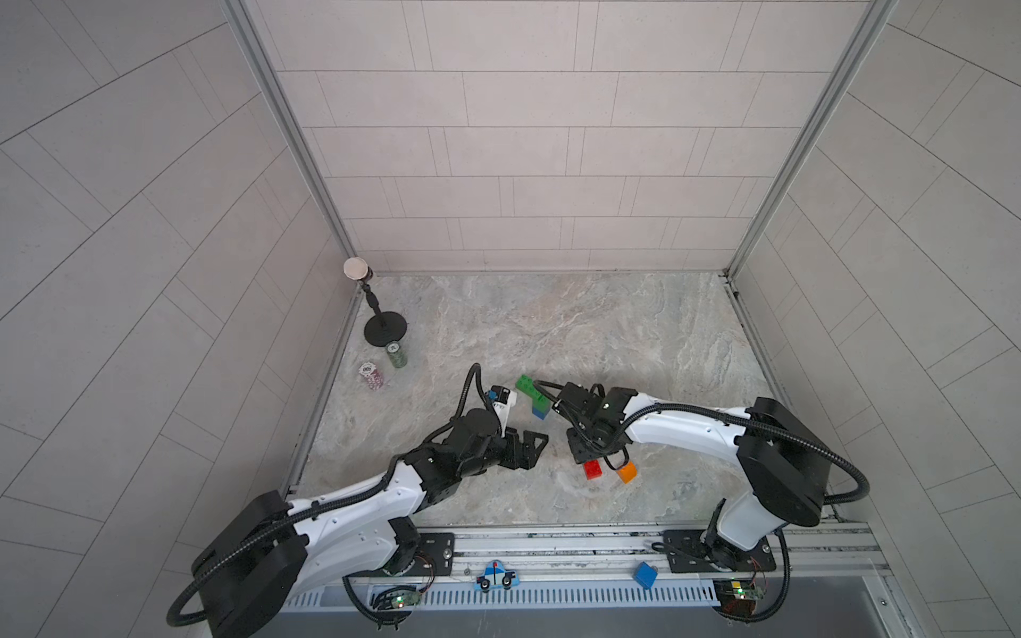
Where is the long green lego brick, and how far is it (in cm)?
(524, 382), 87.1 cm
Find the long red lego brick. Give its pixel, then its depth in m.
(593, 470), 0.821 m
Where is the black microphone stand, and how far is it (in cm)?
(387, 329), 106.0 cm
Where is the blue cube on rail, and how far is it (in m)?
(645, 574), 0.700 m
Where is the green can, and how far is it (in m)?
(399, 357), 0.964 m
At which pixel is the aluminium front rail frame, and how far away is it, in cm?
(620, 567), 72.8 cm
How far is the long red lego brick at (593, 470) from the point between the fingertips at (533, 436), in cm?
14.8
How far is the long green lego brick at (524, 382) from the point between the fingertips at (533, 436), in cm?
12.1
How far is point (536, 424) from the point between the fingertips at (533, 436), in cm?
9.6
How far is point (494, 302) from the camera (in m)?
1.139
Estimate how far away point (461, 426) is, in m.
0.612
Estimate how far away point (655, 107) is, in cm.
87.8
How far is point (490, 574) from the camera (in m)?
0.702
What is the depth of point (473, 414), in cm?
64.4
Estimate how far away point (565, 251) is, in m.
1.187
